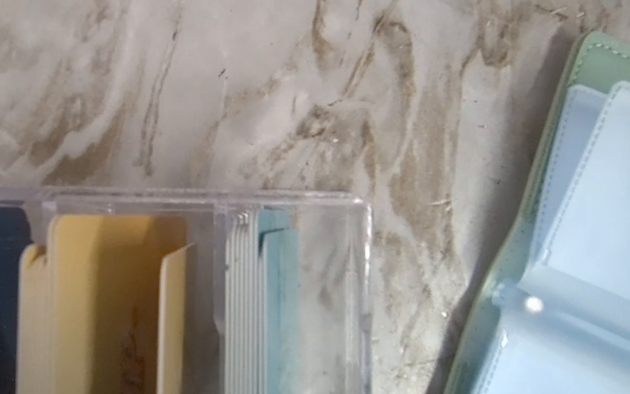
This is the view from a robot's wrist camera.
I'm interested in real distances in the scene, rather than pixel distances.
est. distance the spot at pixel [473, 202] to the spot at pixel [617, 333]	2.0 inches
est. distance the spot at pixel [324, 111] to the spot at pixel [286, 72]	0.6 inches
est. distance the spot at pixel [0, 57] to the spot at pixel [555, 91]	6.7 inches
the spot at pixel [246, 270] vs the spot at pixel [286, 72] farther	the spot at pixel [286, 72]
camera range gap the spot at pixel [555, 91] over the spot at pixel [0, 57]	2.1 inches
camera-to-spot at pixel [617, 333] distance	7.0 inches
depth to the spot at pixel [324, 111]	6.4 inches
